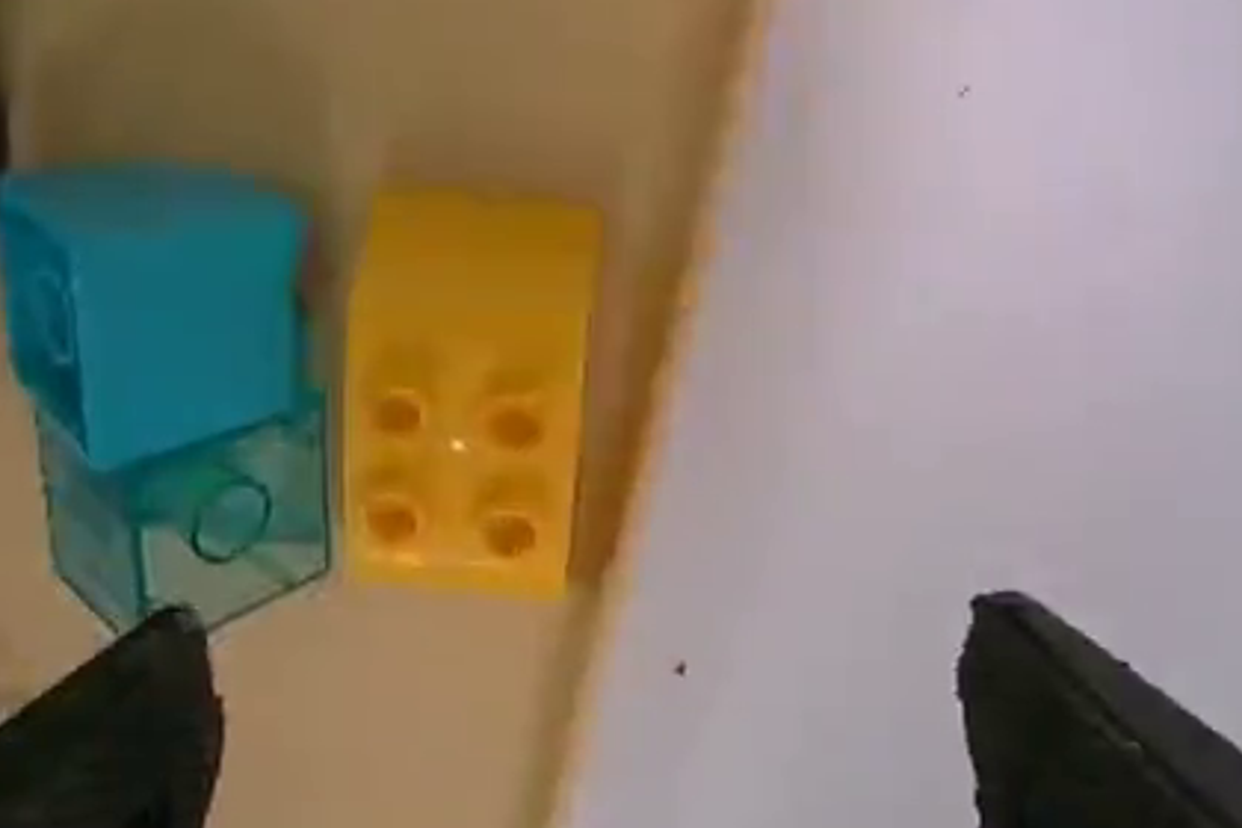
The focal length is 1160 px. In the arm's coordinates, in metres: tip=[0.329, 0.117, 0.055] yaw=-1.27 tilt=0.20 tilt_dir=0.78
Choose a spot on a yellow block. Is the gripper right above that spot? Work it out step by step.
Yellow block: at (474, 382)
Going straight down, the gripper lands at: (640, 326)
Offset right in the picture ≈ -0.021 m
Offset up in the picture ≈ -0.002 m
Picture right, in the arm's axes = (cos(yaw), sin(yaw)) = (cos(-1.27), sin(-1.27)) = (0.296, -0.955)
Picture up, in the arm's axes = (-sin(yaw), cos(yaw)) = (0.955, 0.296)
Move = offset right × picture right + offset up × picture up = -0.021 × (0.296, -0.955) + (-0.002) × (0.955, 0.296) = (-0.008, 0.019) m
Goal = tip + move = (0.329, 0.117) + (-0.008, 0.019) = (0.321, 0.136) m
Length of the move = √((-0.008)² + 0.019²) = 0.021 m
Lined up (within 0.02 m)? 0.021 ≥ 0.02, so no
